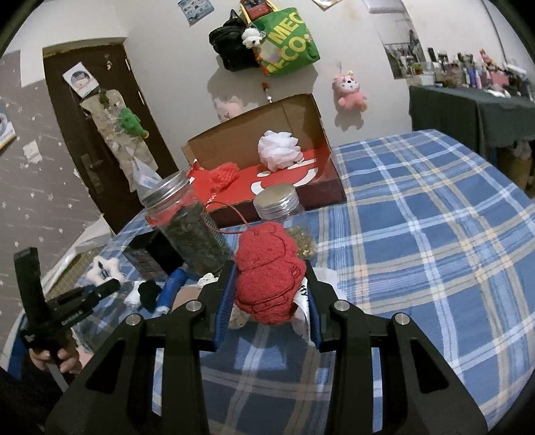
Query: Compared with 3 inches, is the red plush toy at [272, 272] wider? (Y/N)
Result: N.
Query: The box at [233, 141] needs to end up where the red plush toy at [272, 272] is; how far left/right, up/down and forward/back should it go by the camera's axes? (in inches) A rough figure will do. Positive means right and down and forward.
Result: (3, 9, -16)
